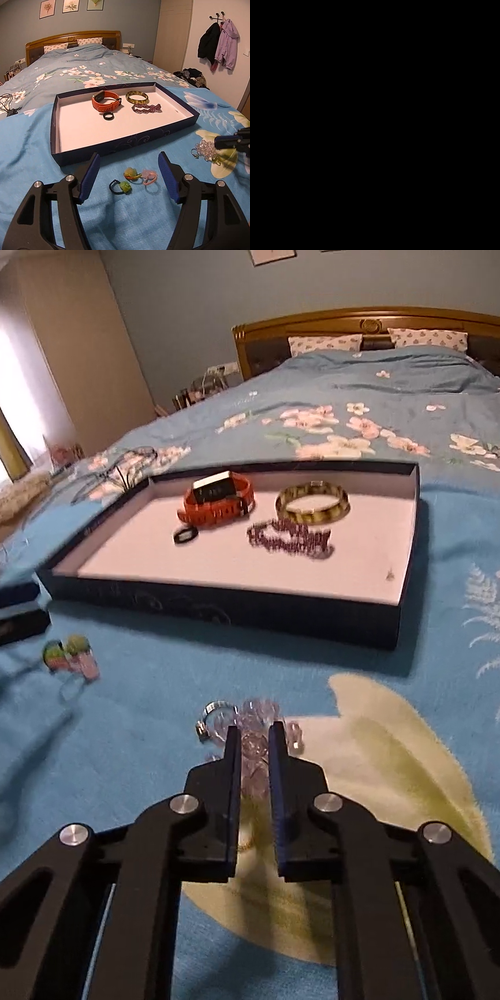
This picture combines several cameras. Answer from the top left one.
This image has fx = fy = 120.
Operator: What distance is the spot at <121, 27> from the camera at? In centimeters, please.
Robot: 171.6
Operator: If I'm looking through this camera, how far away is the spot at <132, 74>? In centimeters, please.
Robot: 82.2
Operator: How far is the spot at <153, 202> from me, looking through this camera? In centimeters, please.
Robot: 12.3
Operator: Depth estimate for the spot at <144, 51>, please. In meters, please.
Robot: 2.220
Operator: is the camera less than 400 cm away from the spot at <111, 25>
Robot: Yes.
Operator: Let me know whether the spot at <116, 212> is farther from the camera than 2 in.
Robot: Yes.
